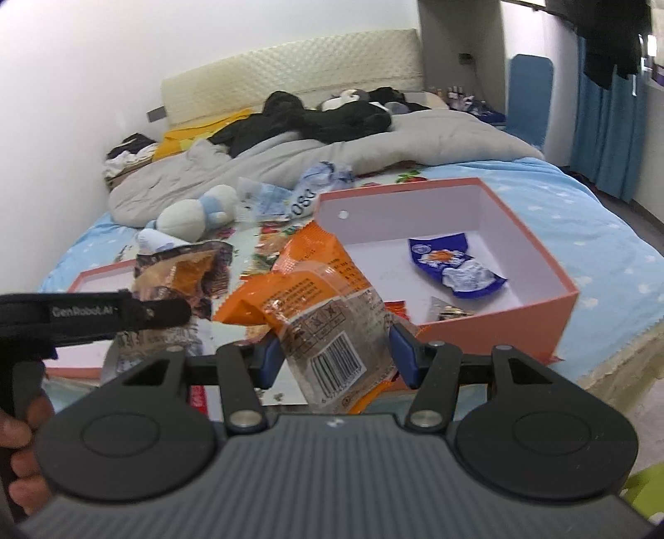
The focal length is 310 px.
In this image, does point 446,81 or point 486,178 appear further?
point 446,81

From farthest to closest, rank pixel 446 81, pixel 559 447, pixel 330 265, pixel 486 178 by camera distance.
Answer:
pixel 446 81
pixel 486 178
pixel 330 265
pixel 559 447

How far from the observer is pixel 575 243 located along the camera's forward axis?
483 millimetres

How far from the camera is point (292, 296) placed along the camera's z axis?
0.125m

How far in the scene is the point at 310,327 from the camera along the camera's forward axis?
0.119m

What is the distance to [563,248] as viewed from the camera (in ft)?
1.567

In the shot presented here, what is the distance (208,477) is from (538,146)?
196.3 cm

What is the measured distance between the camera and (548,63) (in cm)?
109.4

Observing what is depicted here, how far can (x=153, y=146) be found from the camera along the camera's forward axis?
1.805 metres

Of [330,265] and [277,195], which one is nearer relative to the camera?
[330,265]

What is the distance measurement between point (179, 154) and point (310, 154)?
92.2 cm

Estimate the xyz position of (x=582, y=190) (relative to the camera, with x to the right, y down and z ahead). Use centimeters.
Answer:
(71.6, -19.7, 66.9)

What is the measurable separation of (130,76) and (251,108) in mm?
1073

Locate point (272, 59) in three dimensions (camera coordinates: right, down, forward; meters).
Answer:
(-0.422, -1.322, 1.708)

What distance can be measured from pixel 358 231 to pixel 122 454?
22.39 inches

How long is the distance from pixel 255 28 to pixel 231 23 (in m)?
0.183

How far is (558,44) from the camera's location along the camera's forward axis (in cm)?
128.7

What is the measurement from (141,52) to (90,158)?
2.914 feet

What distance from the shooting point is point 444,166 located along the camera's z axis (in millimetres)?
852

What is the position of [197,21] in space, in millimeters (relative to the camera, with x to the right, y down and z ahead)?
(-977, -1663, 1517)

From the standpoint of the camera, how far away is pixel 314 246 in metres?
0.155

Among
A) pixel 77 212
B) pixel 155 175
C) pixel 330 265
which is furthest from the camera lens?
pixel 77 212

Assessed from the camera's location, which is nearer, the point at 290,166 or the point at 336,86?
the point at 290,166
